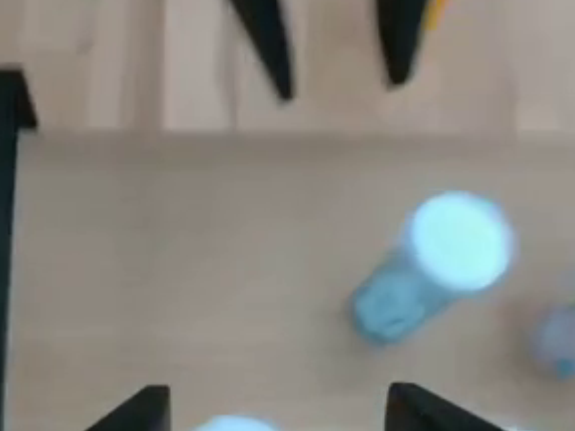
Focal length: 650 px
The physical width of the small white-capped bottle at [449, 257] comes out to 2.2 cm.
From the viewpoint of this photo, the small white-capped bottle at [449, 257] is 16.5 cm away.
